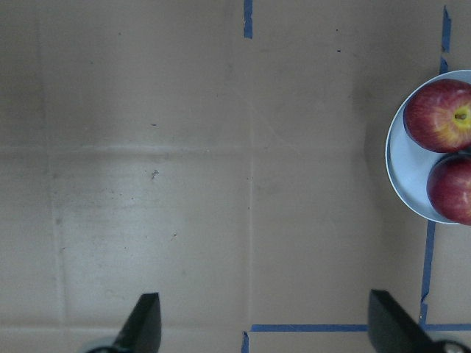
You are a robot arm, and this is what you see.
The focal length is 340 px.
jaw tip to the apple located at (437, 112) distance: 29.3 centimeters
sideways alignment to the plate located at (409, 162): right 19.5 centimeters
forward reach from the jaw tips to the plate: 26.2 centimeters
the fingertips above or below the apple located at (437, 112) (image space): below
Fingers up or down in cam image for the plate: up
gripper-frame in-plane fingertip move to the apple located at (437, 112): right 18.9 centimeters; up 10.4 centimeters
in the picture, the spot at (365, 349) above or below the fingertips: below
